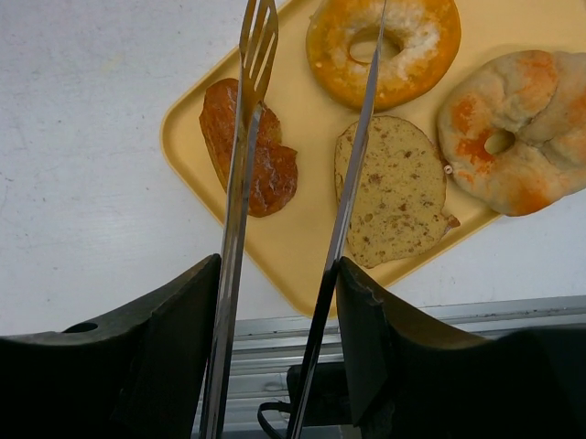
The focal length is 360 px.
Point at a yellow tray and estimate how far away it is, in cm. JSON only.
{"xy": [287, 241], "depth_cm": 30.6}
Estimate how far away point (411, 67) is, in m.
0.228
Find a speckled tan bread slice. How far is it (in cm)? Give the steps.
Location: (397, 221)
Edge pixels: (396, 259), (423, 132)
Span in pixels = √((423 - 396)² + (259 - 132)²) = 130 px
True span ≈ 9.6 cm
Distance from the camera = focal length · true span / span in pixels = 360 · 9.6 / 130 = 26.6 cm
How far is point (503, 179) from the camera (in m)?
0.250
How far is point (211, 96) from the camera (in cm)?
26.0
